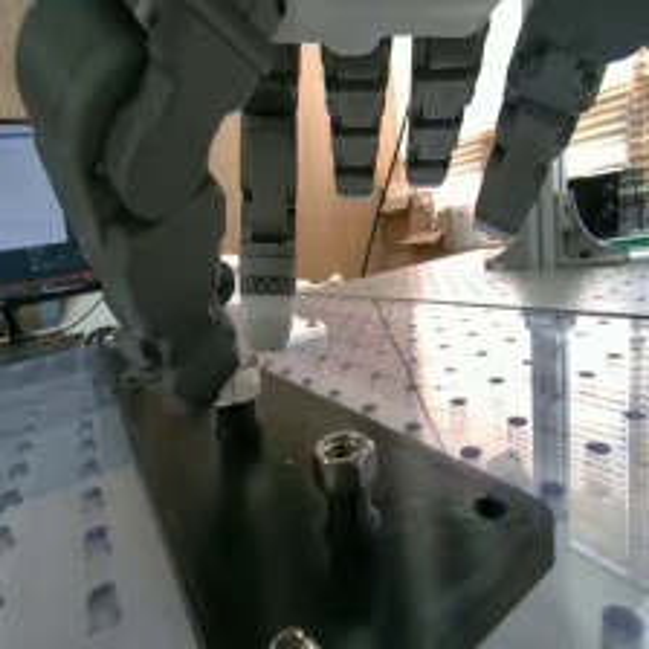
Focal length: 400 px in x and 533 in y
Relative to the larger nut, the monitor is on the left in the image.
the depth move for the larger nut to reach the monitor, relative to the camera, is farther
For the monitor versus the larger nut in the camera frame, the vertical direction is up.
